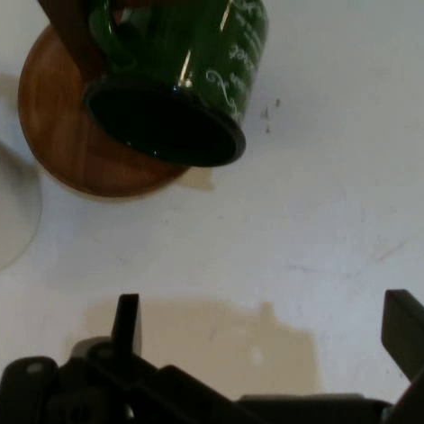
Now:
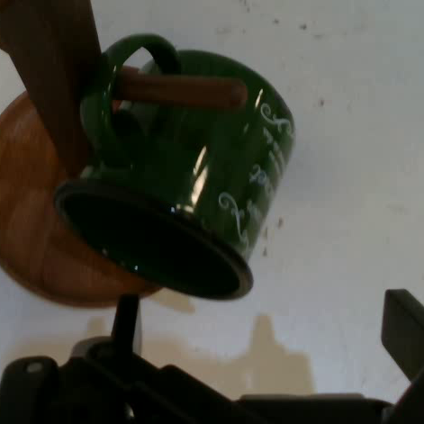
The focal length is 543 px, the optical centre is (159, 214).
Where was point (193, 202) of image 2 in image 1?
[186, 79]
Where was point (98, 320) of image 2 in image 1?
[137, 210]
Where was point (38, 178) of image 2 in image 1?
[69, 100]
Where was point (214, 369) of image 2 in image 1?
[237, 230]
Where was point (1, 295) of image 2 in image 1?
[57, 200]
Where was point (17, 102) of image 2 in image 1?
[41, 39]
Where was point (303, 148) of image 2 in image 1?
[290, 35]
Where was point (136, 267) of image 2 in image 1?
[155, 152]
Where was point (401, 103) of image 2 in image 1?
out of view
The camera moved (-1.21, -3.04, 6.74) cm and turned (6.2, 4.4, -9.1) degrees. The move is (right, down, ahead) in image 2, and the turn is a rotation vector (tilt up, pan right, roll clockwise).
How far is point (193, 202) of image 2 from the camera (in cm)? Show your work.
Same point in image 1: (186, 79)
Lens distortion: small
With the camera's turn undone = (186, 79) rotated by (-6.2, -4.4, 9.1) degrees = (160, 143)
Shift in y = 143 - 202 = -59 px
Pixels from centre = 143 - 214 = -71 px
Depth = (focal length * move down - pixels from centre * move ahead) / shift = (543 * (-3.04) - (-71) * 6.74) / (-59) = (-1650.72 - (-478.54)) / (-59) = -1172.18 / (-59) = 19.9 cm
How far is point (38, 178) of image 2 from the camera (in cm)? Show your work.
Same point in image 1: (69, 100)
Lens distortion: small
With the camera's turn undone = (69, 100) rotated by (-6.2, -4.4, 9.1) degrees = (42, 143)
Shift in y = 143 - 178 = -35 px
Pixels from centre = 143 - 214 = -71 px
Depth = (focal length * move down - pixels from centre * move ahead) / shift = (543 * (-3.04) - (-71) * 6.74) / (-35) = (-1650.72 - (-478.54)) / (-35) = -1172.18 / (-35) = 33.5 cm
